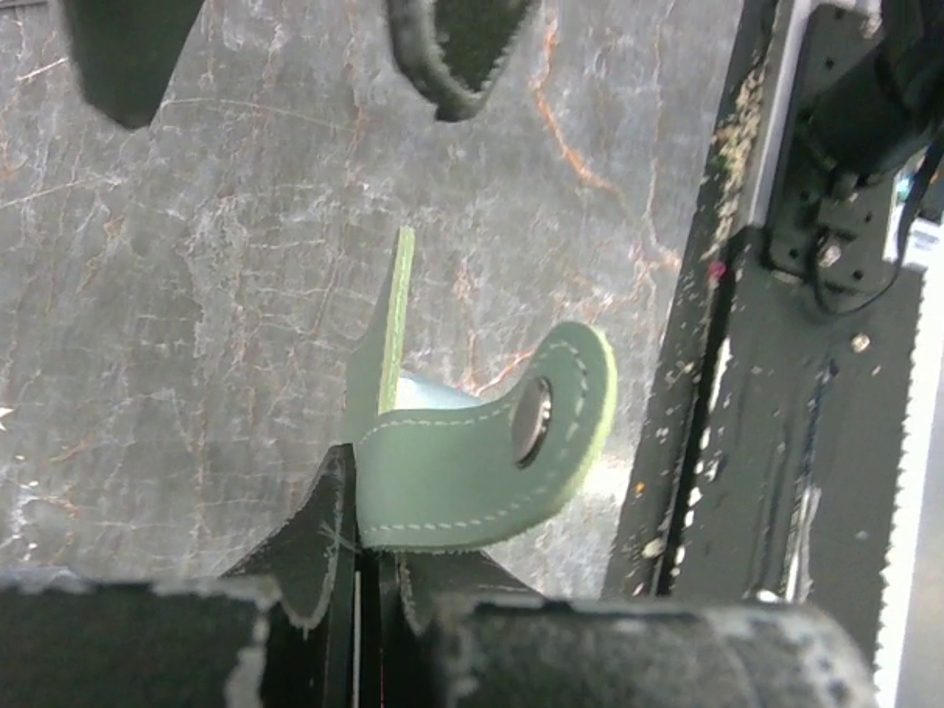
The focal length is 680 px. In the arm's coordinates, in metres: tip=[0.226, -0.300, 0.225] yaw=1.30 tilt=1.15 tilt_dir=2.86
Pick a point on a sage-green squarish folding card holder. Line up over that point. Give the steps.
Sage-green squarish folding card holder: pixel (472, 473)
Spot straight below the gripper: (363, 518)
Gap right in the image: about 0.012 m
Gap up in the image: about -0.012 m, ignoring height (the point only appears above the landing spot because of the viewpoint)
Image right, in the arm's axes = (cos(yaw), sin(yaw)) = (cos(1.30), sin(1.30)) = (0.267, 0.964)
Image up, in the arm's axes = (-sin(yaw), cos(yaw)) = (-0.964, 0.267)
Move = gap right * image right + gap up * image up = 0.012 * (0.267, 0.964) + (-0.012) * (-0.964, 0.267) = (0.015, 0.008) m
New position = tip + move = (0.226, -0.300) + (0.015, 0.008) = (0.241, -0.292) m
Distance to move = sqrt(0.015^2 + 0.008^2) = 0.017 m
Lined up before moving (within 0.02 m)? 0.017 < 0.02, so yes
